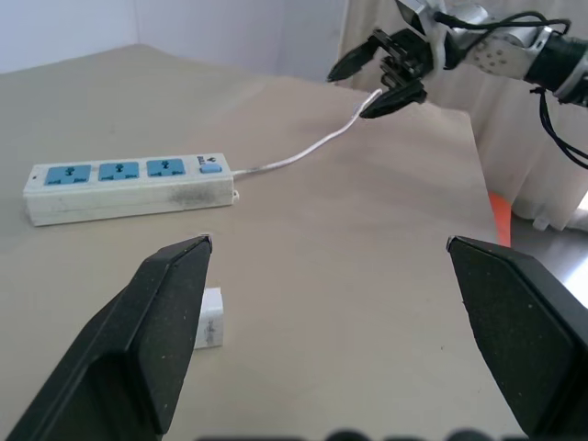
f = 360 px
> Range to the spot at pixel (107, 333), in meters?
0.060
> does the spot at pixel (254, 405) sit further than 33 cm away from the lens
no
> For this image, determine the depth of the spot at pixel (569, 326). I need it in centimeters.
6.0
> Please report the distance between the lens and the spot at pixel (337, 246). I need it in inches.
12.9
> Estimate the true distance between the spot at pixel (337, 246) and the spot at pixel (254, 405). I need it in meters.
0.160
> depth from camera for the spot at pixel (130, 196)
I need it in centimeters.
31.5
